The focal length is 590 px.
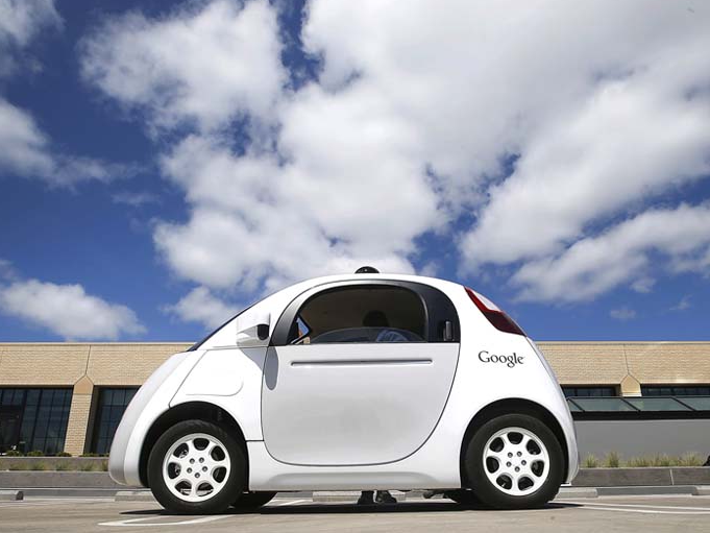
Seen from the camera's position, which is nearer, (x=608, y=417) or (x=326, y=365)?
(x=326, y=365)

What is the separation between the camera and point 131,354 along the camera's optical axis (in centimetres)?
3518

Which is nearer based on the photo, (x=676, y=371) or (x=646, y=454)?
(x=646, y=454)

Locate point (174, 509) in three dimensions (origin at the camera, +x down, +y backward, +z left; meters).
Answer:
(1.53, -3.74, 1.13)

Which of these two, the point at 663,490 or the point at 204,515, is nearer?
the point at 204,515

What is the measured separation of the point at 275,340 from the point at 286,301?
351mm

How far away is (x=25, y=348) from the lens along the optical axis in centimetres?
3568

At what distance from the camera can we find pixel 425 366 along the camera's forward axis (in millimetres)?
3902

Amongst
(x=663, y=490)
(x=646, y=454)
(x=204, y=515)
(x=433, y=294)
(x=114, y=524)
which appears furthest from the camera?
(x=646, y=454)

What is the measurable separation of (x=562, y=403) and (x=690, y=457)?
1120 centimetres

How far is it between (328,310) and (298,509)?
1584 mm

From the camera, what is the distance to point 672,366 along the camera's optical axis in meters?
33.5

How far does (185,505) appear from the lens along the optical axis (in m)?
3.73

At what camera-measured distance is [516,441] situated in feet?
12.6

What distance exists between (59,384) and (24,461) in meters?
17.6

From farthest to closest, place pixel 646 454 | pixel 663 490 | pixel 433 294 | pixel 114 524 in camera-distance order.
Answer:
pixel 646 454 → pixel 663 490 → pixel 433 294 → pixel 114 524

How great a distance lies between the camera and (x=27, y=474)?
14.1 m

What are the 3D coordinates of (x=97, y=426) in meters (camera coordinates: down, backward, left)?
(9.32, -34.74, 15.02)

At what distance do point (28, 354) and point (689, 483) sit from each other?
116 feet

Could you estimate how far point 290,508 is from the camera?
415 cm

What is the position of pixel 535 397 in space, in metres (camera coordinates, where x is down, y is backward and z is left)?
(0.86, -3.86, -1.18)

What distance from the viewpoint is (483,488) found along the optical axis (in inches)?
145

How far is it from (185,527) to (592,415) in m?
14.4
